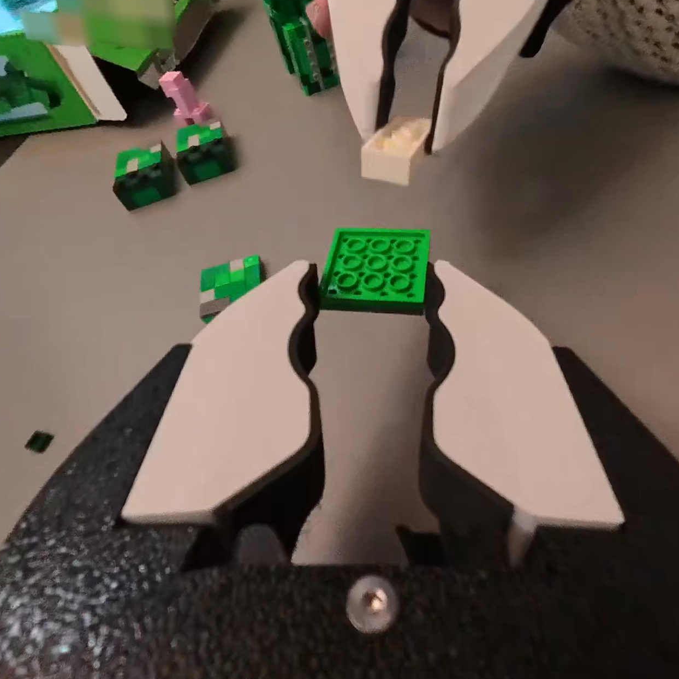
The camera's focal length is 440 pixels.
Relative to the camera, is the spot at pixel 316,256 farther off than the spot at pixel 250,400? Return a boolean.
True
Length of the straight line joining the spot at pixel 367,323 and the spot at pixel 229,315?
10.4 centimeters
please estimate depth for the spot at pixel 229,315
10.4 centimeters
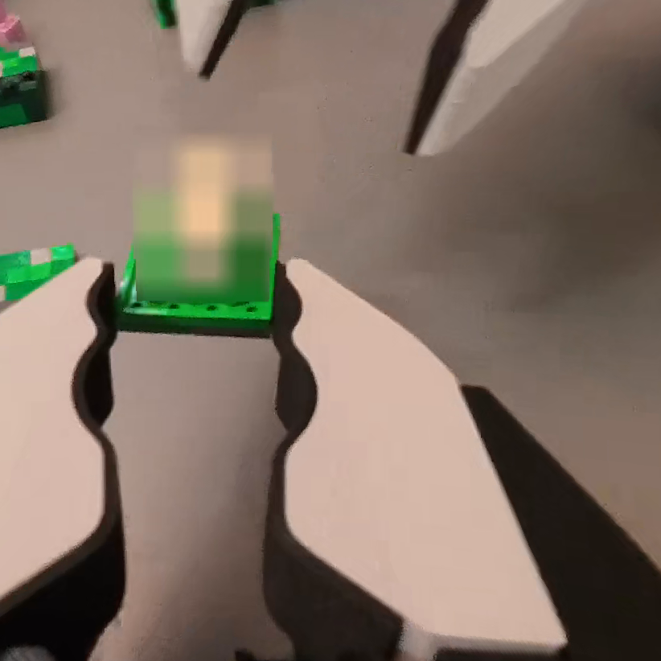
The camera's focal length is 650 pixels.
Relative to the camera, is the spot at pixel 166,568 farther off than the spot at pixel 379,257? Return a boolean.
False
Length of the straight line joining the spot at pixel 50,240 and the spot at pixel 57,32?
17.1 centimeters
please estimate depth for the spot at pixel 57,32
33.0 centimeters
